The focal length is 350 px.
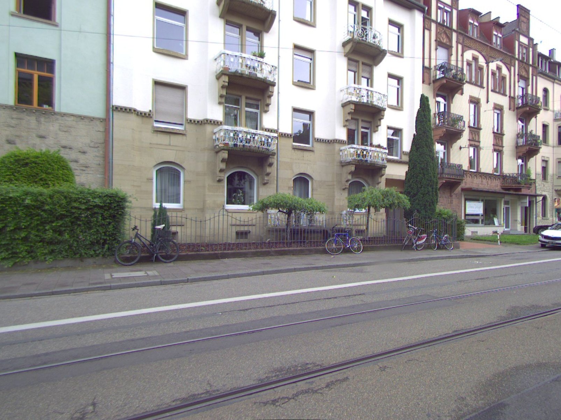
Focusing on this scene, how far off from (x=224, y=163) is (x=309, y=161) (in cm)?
540

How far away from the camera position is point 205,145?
16814mm

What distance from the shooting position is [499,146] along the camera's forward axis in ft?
97.7

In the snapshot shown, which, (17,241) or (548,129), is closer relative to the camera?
(17,241)

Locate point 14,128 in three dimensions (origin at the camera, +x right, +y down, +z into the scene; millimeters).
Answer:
(-10135, -3002, 13593)

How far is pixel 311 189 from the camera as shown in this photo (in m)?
20.2

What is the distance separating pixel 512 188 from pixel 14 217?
113ft

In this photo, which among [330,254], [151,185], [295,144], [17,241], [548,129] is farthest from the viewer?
[548,129]

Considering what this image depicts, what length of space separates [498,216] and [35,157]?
3265 centimetres

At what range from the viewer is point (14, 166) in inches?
380

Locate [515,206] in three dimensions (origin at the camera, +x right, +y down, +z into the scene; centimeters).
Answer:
(2163, -31, 3093)

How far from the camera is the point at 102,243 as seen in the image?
9.78m

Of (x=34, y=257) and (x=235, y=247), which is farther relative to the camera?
(x=235, y=247)

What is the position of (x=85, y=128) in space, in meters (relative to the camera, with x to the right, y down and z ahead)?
(-8.10, -3.26, 14.67)

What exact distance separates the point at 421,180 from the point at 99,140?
14.7 meters

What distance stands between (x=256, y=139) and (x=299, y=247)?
6801 mm

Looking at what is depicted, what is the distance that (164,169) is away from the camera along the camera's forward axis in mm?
16918

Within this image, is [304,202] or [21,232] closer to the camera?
[21,232]

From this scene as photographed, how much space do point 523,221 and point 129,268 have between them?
36.2 metres

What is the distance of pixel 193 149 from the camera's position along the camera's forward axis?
55.5ft

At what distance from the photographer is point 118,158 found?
1509cm

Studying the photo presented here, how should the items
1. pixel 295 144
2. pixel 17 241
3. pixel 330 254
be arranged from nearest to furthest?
pixel 17 241, pixel 330 254, pixel 295 144

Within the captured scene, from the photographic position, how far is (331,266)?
10.4m
